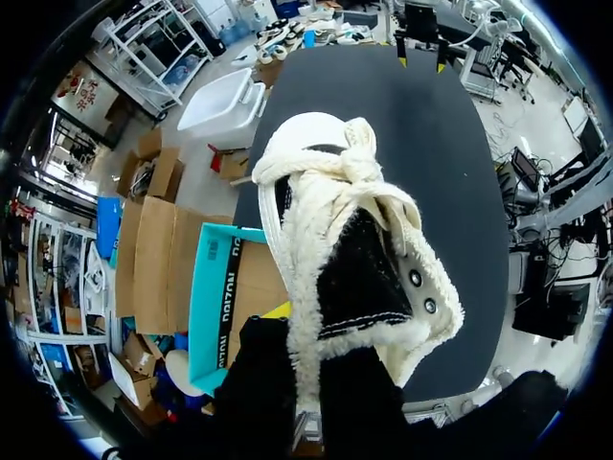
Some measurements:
**Say the depth of the point at (153, 130). In centimeters, please. No need to be exact. Number only.**
135

**Depth check: which is nearer the camera, the shoebox @ (213, 307) or the point at (237, 157)?**
shoebox @ (213, 307)

**Which one is closer to the lens, the point at (227, 354) or the point at (348, 118), in this image?**
point at (227, 354)

**camera to the point at (262, 303) distance pls
In centimeters, please. No need to be exact. Number only.**
42

**Is it the case that the point at (440, 190) is closer to the camera than the point at (198, 69)?**
Yes.

